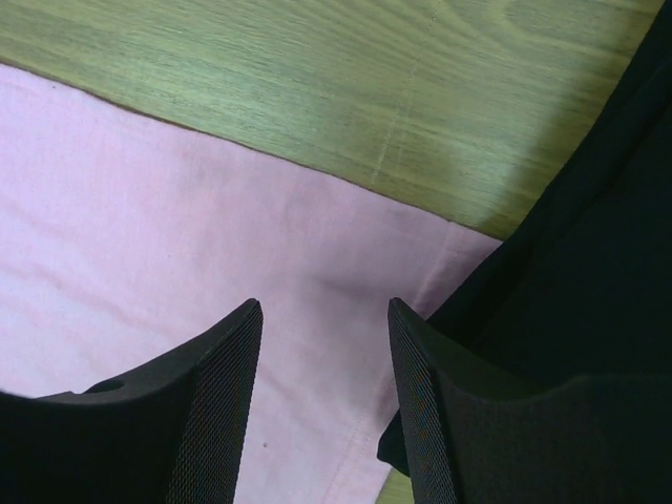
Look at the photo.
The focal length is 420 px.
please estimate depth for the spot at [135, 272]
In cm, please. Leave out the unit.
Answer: 19.0
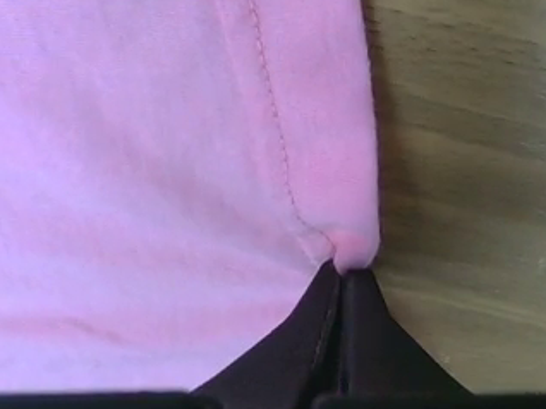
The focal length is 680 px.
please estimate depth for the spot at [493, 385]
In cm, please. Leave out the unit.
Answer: 16.6
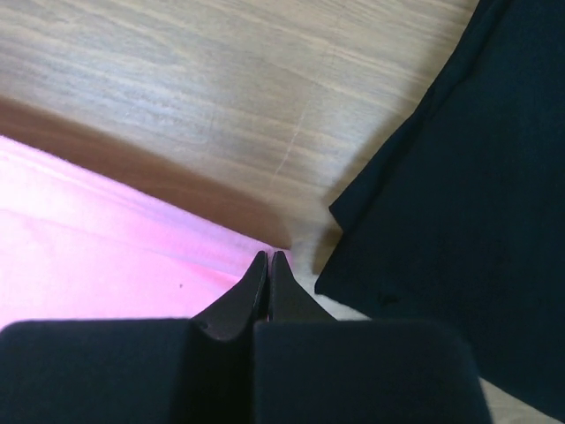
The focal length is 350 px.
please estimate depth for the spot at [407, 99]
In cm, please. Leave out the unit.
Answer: 19.4
